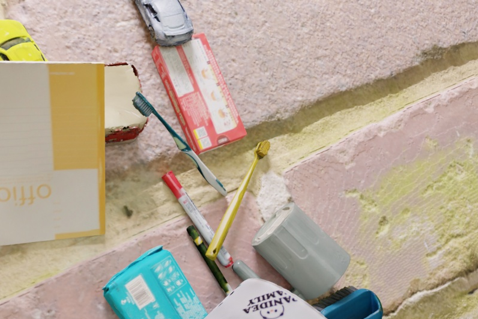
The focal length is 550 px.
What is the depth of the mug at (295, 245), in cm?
72.1
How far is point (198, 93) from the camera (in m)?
0.72
